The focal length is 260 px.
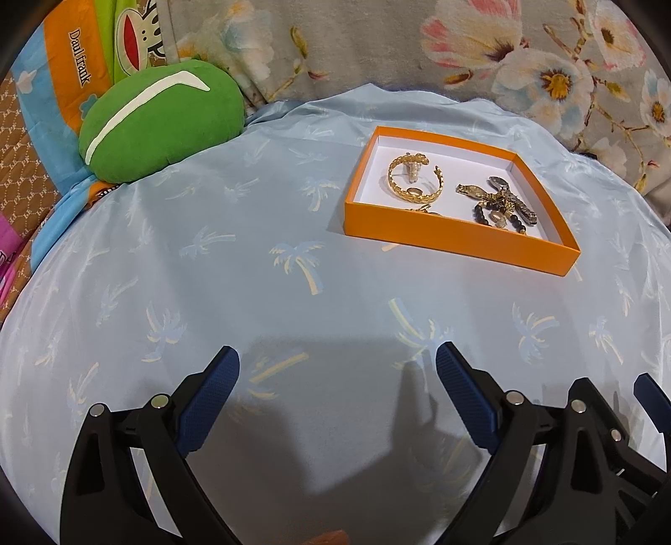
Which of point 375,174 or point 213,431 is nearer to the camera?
point 213,431

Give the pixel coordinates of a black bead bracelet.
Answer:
[501, 216]

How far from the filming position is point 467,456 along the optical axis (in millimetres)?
90

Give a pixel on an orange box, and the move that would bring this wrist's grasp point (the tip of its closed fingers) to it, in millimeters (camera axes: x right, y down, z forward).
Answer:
[453,238], offset (88, -60, 46)

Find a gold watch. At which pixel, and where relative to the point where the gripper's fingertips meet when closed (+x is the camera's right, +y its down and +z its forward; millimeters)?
(472, 190), offset (147, -123, 109)

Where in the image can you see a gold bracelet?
[413, 178]

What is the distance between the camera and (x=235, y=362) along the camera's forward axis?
101 millimetres

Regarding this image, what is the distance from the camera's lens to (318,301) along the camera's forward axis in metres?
0.160

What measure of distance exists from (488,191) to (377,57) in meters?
0.314

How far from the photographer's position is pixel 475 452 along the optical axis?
90 mm

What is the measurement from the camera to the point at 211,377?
0.079 meters

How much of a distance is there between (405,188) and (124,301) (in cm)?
28.7

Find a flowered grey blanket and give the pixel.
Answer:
[482, 50]

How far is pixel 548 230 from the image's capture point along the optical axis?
19.5 centimetres

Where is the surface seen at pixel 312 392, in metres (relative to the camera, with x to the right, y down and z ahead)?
(-0.012, 0.061, 0.120)

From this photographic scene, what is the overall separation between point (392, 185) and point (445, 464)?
9.07 inches

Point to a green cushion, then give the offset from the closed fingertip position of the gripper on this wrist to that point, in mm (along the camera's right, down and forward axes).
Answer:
[161,120], offset (-303, -299, 182)

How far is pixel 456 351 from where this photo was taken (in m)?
0.094

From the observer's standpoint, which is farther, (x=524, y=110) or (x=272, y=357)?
(x=524, y=110)

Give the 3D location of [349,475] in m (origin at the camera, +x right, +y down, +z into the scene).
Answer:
(0.007, 0.093, 0.090)

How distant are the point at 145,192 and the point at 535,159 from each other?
0.590 metres

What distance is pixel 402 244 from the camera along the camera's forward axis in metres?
0.194
